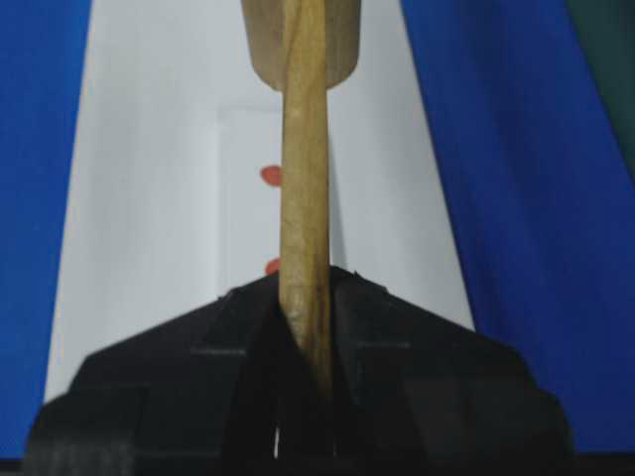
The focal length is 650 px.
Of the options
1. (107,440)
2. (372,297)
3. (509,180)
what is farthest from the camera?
(509,180)

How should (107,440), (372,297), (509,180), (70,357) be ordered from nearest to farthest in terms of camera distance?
(107,440)
(372,297)
(70,357)
(509,180)

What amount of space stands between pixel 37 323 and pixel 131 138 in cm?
13.0

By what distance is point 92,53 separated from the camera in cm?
42.3

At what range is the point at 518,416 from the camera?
6.6 cm

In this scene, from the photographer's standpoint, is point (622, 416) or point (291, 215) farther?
point (622, 416)

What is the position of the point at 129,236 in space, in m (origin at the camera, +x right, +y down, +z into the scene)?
(-0.101, -0.006, 0.352)

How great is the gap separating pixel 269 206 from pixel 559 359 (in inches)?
7.33

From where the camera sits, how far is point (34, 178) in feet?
1.160

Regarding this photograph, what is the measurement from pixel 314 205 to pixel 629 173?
0.947 ft

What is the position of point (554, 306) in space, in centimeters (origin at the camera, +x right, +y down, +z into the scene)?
(14.2, 3.5, 38.2)

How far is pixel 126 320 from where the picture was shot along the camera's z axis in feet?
1.071

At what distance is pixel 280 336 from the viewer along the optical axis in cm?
12.0

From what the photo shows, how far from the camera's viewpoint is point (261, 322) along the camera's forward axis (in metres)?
0.095

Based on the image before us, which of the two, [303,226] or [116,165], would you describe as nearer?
[303,226]

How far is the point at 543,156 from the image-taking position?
0.408 meters

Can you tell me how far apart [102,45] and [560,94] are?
294 mm

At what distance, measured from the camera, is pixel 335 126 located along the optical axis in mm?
427

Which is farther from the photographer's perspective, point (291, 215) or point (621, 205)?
point (621, 205)

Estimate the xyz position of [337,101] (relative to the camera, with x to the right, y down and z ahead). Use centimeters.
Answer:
(1.7, -9.9, 44.0)

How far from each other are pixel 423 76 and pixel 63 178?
0.854 feet

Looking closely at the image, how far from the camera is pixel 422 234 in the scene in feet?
1.286

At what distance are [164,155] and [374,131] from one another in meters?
0.139
